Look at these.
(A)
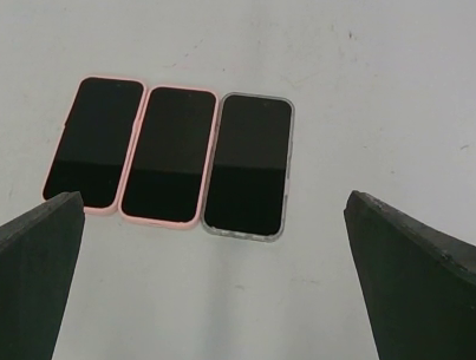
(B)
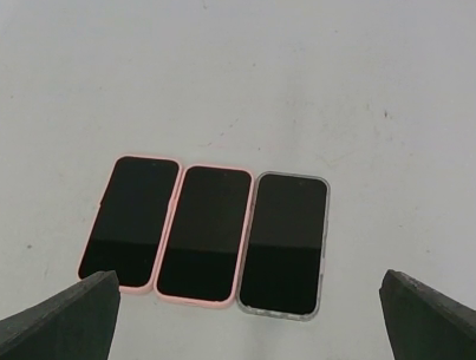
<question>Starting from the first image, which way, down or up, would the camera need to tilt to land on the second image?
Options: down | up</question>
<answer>up</answer>
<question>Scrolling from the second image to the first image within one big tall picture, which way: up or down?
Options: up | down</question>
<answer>down</answer>
